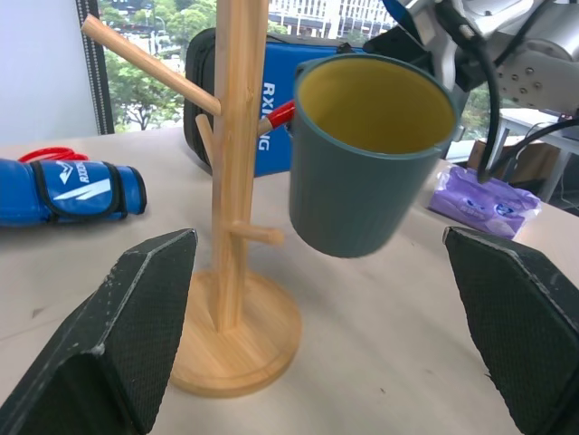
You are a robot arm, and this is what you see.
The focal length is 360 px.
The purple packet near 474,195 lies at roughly 493 mm from the camera.
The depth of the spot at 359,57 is 194 mm.
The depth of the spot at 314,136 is 170 mm.
